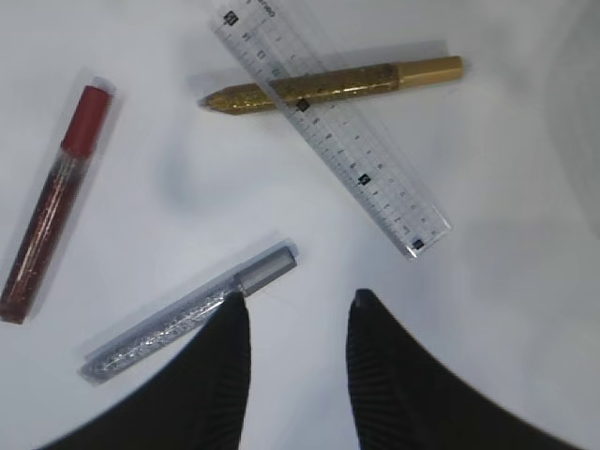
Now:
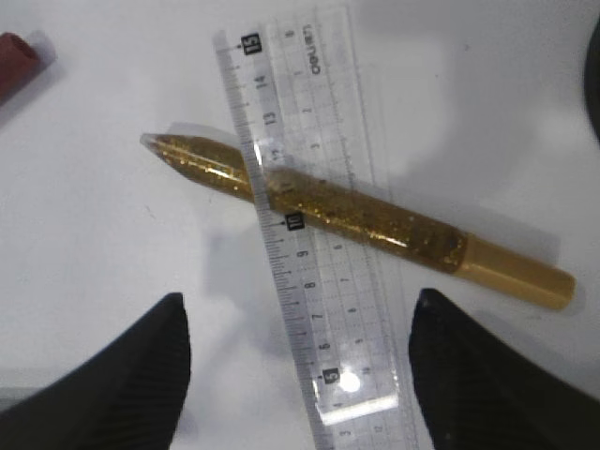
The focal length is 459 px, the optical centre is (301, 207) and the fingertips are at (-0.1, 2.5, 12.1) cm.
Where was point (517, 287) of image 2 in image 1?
[433, 77]
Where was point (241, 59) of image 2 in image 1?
[230, 29]
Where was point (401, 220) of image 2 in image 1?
[357, 73]
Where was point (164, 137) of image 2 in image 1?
[209, 97]
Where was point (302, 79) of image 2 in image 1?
[267, 23]
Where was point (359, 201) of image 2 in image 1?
[331, 75]
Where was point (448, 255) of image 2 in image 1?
[390, 79]
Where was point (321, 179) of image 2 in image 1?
[305, 74]
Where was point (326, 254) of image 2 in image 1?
[328, 114]
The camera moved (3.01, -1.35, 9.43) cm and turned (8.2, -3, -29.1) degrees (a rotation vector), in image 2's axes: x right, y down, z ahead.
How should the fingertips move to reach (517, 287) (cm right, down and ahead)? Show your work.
In image 1: (433, 77)
Lens distortion: small
Corrected for the turn = (433, 77) rotated by (-8.2, 3, 29.1) degrees = (486, 227)
Shift in y = 227 - 287 = -60 px
Pixels from centre = 227 - 207 = 20 px
Depth = (focal length * move down - pixels from centre * move ahead) / shift = (459 * (-1.35) - 20 * 9.43) / (-60) = (-619.65 - 188.6) / (-60) = -808.25 / (-60) = 13.5 cm
Right of the camera = (x - centre x) * depth / focal length = (517 - 301) * 13.5 / 459 = 6.4 cm
Down from the camera = (y - centre y) * depth / focal length = (287 - 207) * 13.5 / 459 = 2.4 cm
From the fingertips = (right, down, depth) - fingertips = (6.4, 2.4, 13.5) - (-0.1, 2.5, 12.1) = (6.5, -0.1, 1.4) cm
Would closing now pinch that exact spot? no
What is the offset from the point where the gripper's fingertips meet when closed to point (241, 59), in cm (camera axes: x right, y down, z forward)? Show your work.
In image 1: (230, 29)
Lens distortion: small
Corrected for the turn = (230, 29) rotated by (-8.2, 3, 29.1) degrees = (331, 93)
Shift in x = 331 - 241 = 90 px
Pixels from centre = 331 - 301 = 30 px
Depth = (focal length * move right - pixels from centre * move ahead) / shift = (459 * 3.01 - 30 * 9.43) / 90 = (1381.59 - 282.9) / 90 = 1098.69 / 90 = 12.2 cm
Right of the camera = (x - centre x) * depth / focal length = (241 - 301) * 12.2 / 459 = -1.6 cm
Down from the camera = (y - centre y) * depth / focal length = (59 - 207) * 12.2 / 459 = -3.9 cm
From the fingertips = (right, down, depth) - fingertips = (-1.6, -3.9, 12.2) - (-0.1, 2.5, 12.1) = (-1.5, -6.4, 0.1) cm
Would closing now pinch that exact spot? no
